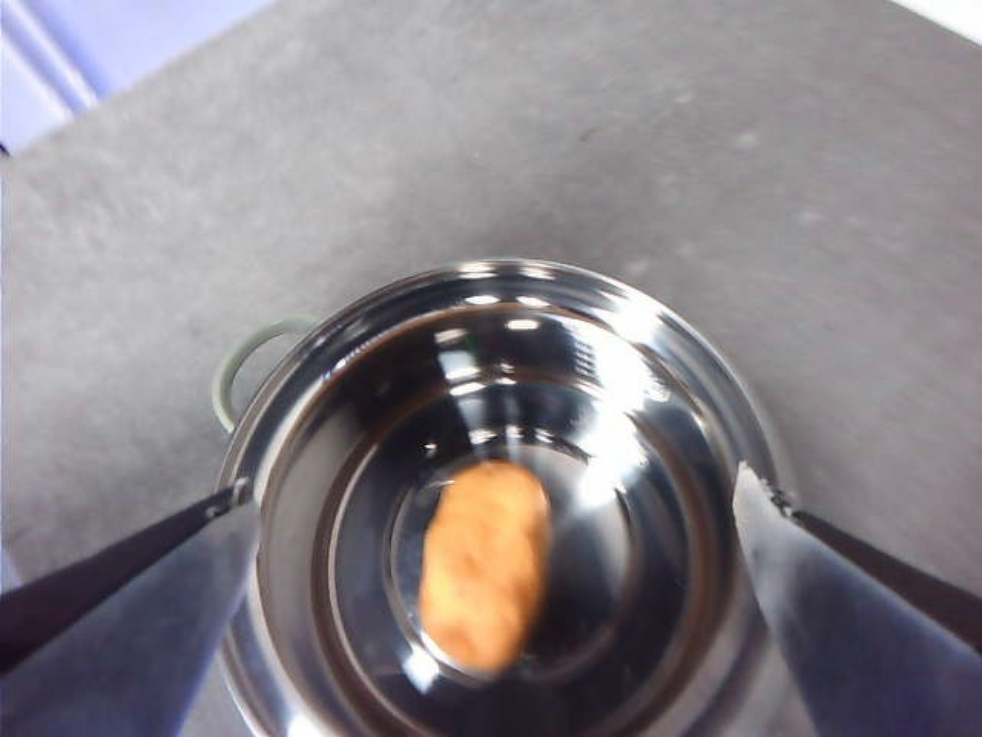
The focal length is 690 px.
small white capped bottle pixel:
Not in the image.
left-right and up-down from the gripper's centerline to the potato at (487, 561):
7 millimetres left, 115 millimetres down.
